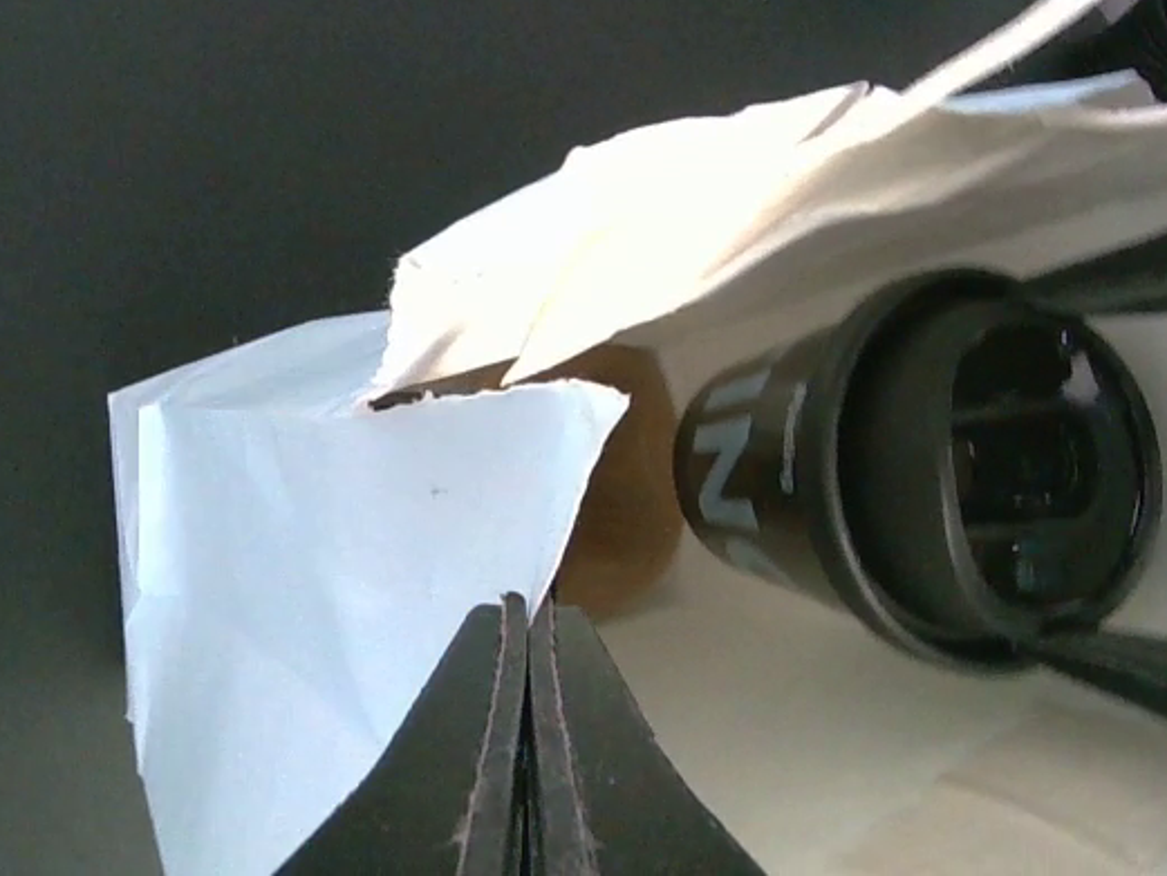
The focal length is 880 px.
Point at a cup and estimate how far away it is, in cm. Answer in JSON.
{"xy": [935, 467], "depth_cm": 16.6}
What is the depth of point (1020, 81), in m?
0.54
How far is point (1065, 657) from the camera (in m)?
0.17
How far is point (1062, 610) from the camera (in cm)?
17.7
